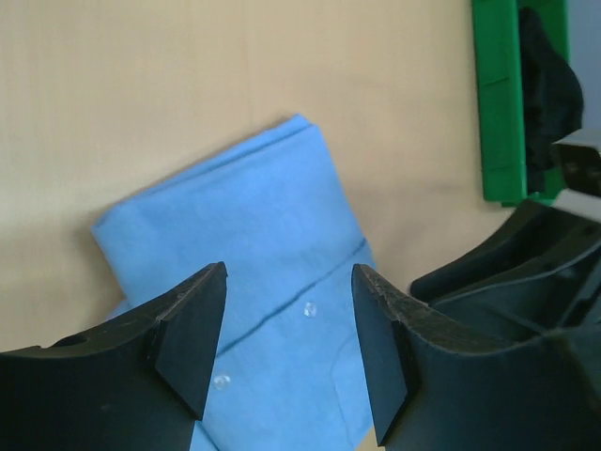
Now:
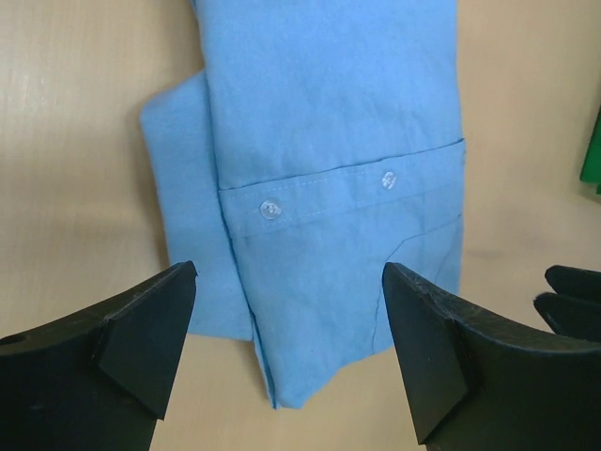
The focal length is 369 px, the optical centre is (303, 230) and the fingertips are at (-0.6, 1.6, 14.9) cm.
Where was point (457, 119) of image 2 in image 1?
[354, 232]
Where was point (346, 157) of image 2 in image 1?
[267, 308]
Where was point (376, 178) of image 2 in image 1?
[298, 313]
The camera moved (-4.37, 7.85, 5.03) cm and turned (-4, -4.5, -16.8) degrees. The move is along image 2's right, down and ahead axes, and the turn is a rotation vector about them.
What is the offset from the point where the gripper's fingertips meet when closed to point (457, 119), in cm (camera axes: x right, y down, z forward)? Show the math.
Same point in image 1: (354, 232)
Lens distortion: small
Without the rotation = (354, 232) rotated by (4, 4.5, 16.8) degrees = (385, 226)
Parallax in y = 226 - 119 = 107 px
Pixels from centre = 226 - 230 = -4 px
Depth = (focal length · move down - pixels from centre · move ahead) / parallax = (369 · 7.85 - (-4) · 5.03) / 107 = (2896.65 - (-20.12)) / 107 = 2916.77 / 107 = 27.3 cm
Right of the camera ≈ 11.6 cm
Down from the camera ≈ -8.3 cm
Offset = (right, down, depth) - fingertips = (11.6, -8.3, 27.3) - (-0.6, 1.6, 14.9) = (12.2, -9.9, 12.4) cm
Between the fingers? no
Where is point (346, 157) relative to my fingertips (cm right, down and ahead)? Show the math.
Same point in image 1: (267, 308)
Lens distortion: small
Without the rotation = (267, 308) rotated by (4, 4.5, 16.8) degrees = (279, 272)
Parallax in y = 272 - 157 = 115 px
Pixels from centre = 272 - 230 = 42 px
Depth = (focal length · move down - pixels from centre · move ahead) / parallax = (369 · 7.85 - 42 · 5.03) / 115 = (2896.65 - 211.26) / 115 = 2685.39 / 115 = 23.4 cm
Right of the camera = (x - centre x) · depth / focal length = (346 - 303) · 23.4 / 369 = 2.7 cm
Down from the camera = (y - centre y) · depth / focal length = (157 - 230) · 23.4 / 369 = -4.6 cm
Offset = (right, down, depth) - fingertips = (2.7, -4.6, 23.4) - (-0.6, 1.6, 14.9) = (3.3, -6.2, 8.5) cm
Between the fingers? no
